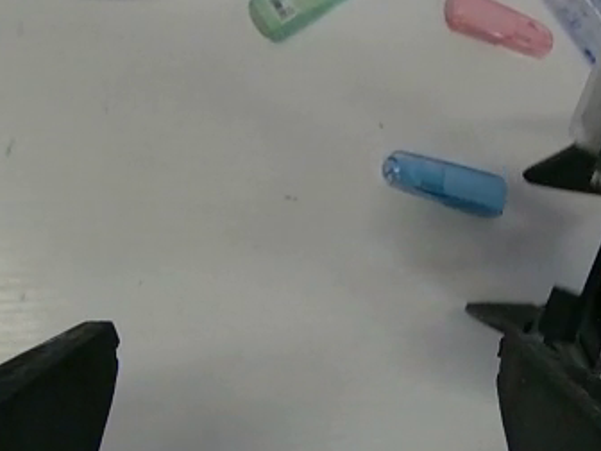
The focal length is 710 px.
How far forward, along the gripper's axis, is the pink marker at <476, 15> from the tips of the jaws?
33.1 cm or so.

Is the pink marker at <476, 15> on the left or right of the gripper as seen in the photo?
Right, no doubt.

